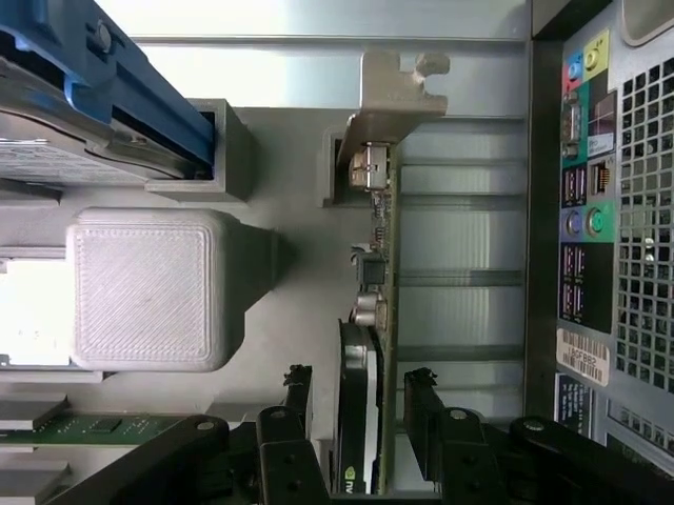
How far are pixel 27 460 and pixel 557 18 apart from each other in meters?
0.333

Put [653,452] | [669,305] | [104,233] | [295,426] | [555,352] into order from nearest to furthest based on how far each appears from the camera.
[104,233] < [295,426] < [669,305] < [653,452] < [555,352]

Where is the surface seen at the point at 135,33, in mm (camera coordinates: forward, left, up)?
(209, 102, 115)

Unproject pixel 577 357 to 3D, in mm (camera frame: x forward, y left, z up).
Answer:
(186, -110, -45)

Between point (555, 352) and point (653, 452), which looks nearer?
point (653, 452)

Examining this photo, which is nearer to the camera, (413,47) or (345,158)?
(345,158)

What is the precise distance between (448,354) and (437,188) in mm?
87

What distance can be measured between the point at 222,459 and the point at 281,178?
14.4 centimetres

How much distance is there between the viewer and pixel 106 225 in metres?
0.069

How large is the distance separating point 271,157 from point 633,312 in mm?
169

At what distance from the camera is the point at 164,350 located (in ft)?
0.229

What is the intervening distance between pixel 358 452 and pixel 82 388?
15.6 cm

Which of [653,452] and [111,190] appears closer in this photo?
[653,452]

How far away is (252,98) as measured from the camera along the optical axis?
0.211m

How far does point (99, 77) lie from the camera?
83 millimetres

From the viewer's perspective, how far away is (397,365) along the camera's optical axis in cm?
21.6

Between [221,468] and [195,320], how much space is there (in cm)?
4.3

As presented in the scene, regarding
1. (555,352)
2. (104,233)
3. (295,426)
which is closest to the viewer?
(104,233)

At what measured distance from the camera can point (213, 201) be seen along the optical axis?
0.201 m

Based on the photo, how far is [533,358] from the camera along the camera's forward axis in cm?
20.4

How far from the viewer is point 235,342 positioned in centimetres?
7.8

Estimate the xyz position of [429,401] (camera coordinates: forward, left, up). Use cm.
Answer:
(11.9, -2.7, -4.1)

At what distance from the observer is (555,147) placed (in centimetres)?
19.8
